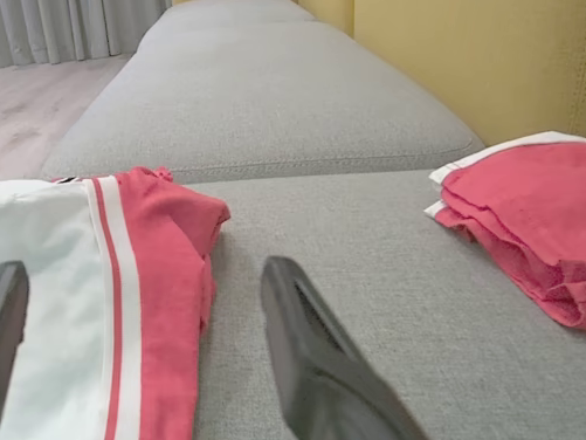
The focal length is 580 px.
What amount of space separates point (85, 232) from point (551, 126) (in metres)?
0.572

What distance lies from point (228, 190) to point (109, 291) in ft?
0.822

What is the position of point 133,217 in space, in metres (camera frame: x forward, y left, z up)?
(0.271, 0.076, 0.002)

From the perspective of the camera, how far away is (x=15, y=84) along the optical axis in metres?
2.935

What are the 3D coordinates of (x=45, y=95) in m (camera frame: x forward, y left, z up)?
(2.654, 1.198, 0.622)

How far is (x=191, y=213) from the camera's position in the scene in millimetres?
303

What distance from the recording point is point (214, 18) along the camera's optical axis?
1861mm

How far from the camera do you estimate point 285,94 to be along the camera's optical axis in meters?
0.818

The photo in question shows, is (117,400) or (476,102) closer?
(117,400)

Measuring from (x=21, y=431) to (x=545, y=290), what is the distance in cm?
26.7

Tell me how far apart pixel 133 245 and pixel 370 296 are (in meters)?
0.136

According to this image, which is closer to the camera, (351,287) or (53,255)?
(53,255)

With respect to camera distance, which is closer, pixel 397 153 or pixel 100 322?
pixel 100 322

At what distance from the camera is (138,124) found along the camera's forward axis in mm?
750

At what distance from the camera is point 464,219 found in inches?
15.18

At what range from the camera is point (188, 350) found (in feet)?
0.814

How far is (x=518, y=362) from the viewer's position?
11.44 inches

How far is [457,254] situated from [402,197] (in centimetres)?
9.5

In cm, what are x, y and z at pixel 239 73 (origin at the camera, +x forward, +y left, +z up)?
(95.7, 8.8, 24.0)

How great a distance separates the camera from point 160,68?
1078 mm

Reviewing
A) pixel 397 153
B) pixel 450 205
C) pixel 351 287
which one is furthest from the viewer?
pixel 397 153

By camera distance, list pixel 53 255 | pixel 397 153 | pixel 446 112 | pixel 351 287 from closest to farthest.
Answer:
pixel 53 255, pixel 351 287, pixel 397 153, pixel 446 112

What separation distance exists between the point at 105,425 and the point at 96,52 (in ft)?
12.384
